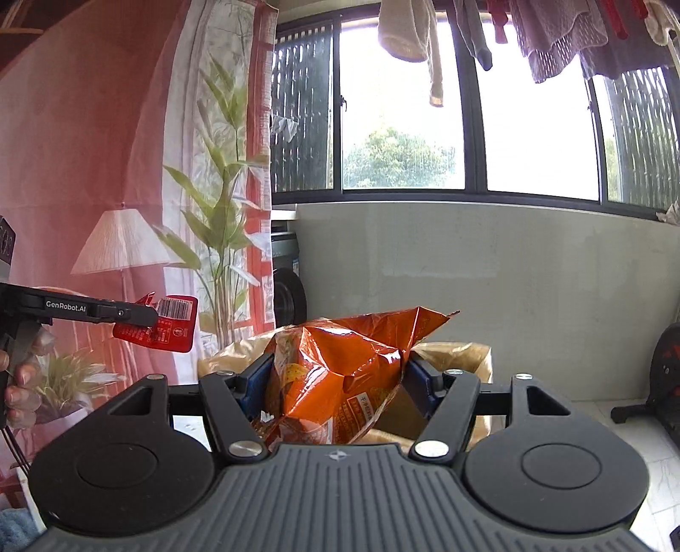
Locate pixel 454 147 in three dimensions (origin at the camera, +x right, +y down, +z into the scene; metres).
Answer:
(0.594, -0.682, 1.446)

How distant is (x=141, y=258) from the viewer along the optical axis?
57.0 cm

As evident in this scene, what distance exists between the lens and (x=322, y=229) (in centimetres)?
161.1

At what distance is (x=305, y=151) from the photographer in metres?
1.771

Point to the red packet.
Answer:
[164,325]

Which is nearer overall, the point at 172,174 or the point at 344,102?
the point at 172,174

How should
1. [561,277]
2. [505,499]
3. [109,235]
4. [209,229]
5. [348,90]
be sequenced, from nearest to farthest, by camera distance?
[505,499]
[109,235]
[209,229]
[561,277]
[348,90]

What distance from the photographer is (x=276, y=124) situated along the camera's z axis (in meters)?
1.628

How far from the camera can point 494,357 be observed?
1.397 meters

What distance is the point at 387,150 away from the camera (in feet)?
5.133

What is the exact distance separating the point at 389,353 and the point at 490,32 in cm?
188.3

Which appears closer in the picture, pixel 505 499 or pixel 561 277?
pixel 505 499

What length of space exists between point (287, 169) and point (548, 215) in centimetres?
146.6

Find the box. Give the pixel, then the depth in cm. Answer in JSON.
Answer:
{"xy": [468, 354], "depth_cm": 36.4}

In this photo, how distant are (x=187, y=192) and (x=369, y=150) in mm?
1180

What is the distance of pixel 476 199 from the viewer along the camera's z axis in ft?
4.638

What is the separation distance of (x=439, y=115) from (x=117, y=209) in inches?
59.83

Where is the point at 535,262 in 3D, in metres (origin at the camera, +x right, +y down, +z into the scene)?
(0.913, -0.085, 1.262)

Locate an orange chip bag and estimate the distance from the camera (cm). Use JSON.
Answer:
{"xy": [341, 378], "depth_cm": 10.7}

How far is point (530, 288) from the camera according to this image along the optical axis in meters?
1.288
